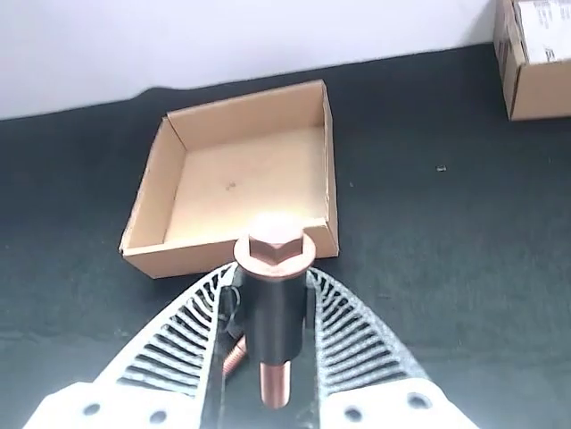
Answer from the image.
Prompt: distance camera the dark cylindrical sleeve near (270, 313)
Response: 11.6 centimeters.

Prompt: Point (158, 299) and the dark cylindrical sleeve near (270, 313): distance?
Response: 22.6 centimeters.

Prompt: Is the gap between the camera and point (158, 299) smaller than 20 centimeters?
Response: No.

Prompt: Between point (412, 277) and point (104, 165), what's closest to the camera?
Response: Point (412, 277).

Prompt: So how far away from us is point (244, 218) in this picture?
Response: 34.0 centimeters.

